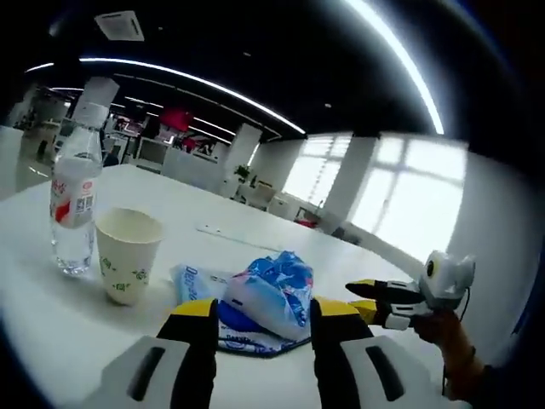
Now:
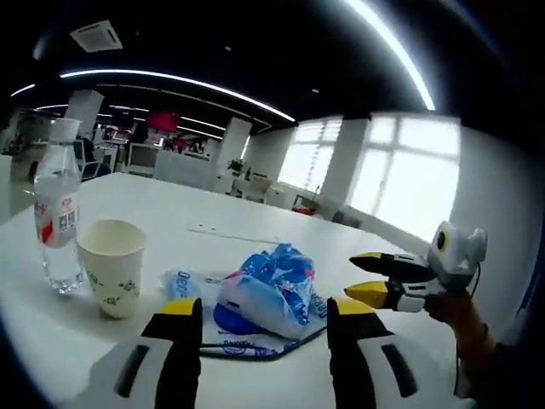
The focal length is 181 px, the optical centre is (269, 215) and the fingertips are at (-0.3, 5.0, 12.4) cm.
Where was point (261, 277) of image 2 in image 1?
[268, 278]
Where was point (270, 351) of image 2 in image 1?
[268, 349]
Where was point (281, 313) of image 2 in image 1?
[282, 314]
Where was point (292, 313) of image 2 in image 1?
[293, 314]
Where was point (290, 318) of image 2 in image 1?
[290, 319]
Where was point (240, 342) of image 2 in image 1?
[241, 338]
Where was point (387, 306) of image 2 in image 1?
[376, 322]
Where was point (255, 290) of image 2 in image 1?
[260, 290]
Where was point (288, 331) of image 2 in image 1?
[286, 332]
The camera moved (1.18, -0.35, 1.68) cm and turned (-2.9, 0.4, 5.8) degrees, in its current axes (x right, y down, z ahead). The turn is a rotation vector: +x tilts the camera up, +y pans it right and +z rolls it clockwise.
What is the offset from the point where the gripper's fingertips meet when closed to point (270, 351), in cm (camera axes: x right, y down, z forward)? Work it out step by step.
Same point in image 1: (268, 349)
Lens distortion: too large to triangulate
Estimated depth ≈ 14.7 cm
Right of the camera ≈ 0.0 cm
Down from the camera ≈ 14.0 cm
From the fingertips = (right, down, depth) - fingertips = (0.0, 14.0, 14.7) - (-0.3, 5.0, 12.4) = (0.3, 9.0, 2.3) cm
Between the fingers? no
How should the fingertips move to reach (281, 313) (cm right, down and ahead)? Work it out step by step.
Same point in image 1: (282, 314)
Lens distortion: noticeable, but triangulation still works here
Without the rotation = (282, 314) rotated by (2.9, -0.4, -5.8) degrees = (290, 301)
Parallax in y = 301 - 313 = -12 px
Pixels from centre = 301 - 215 = 86 px
Depth = (focal length × move down - pixels from centre × move ahead) / parallax = (181 × (-0.35) - 86 × 1.68) / (-12) = (-63.35 - 144.48) / (-12) = -207.83 / (-12) = 17.3 cm
Right of the camera ≈ 1.2 cm
Down from the camera ≈ 10.6 cm
From the fingertips = (right, down, depth) - fingertips = (1.2, 10.6, 17.3) - (-0.3, 5.0, 12.4) = (1.5, 5.6, 4.9) cm
Between the fingers? no
